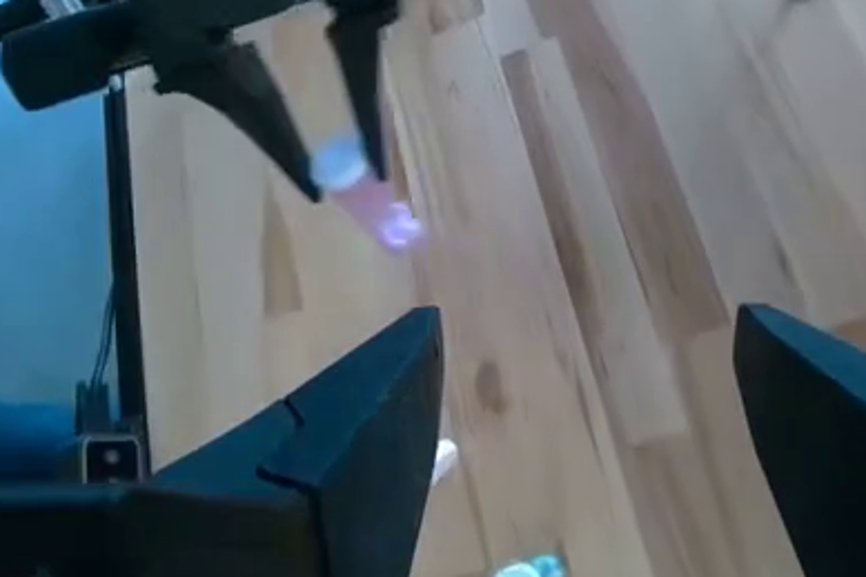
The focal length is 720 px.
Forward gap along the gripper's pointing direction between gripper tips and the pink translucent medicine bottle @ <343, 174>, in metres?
Around 0.209 m forward.
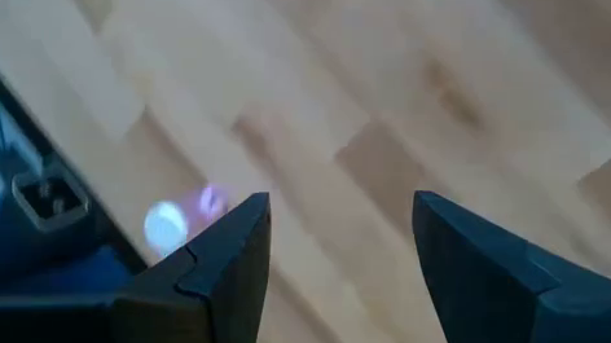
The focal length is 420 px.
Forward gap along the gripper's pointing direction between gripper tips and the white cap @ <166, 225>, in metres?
Around 0.190 m forward.
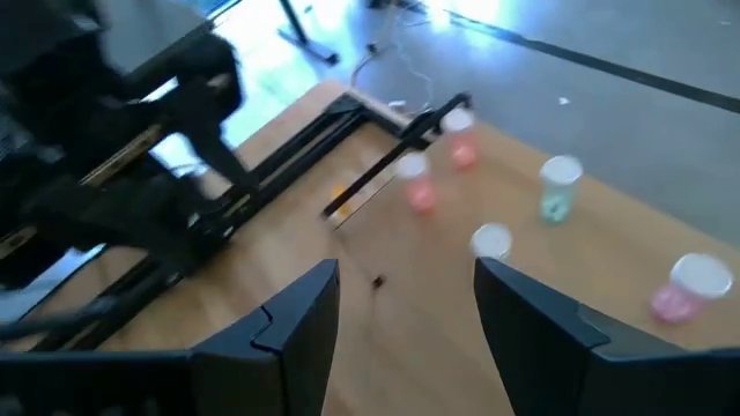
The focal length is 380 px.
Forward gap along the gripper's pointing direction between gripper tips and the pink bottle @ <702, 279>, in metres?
Around 0.093 m forward.
